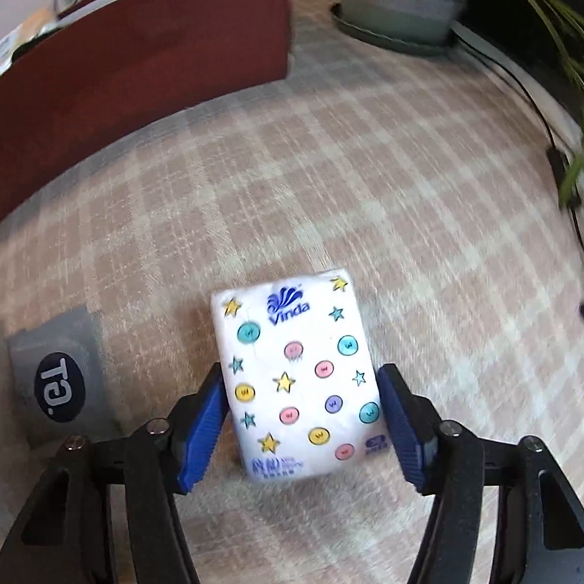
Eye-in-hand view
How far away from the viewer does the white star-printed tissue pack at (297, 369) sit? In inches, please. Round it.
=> Roughly 4 in.
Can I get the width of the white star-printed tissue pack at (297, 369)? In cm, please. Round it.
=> Roughly 5 cm.
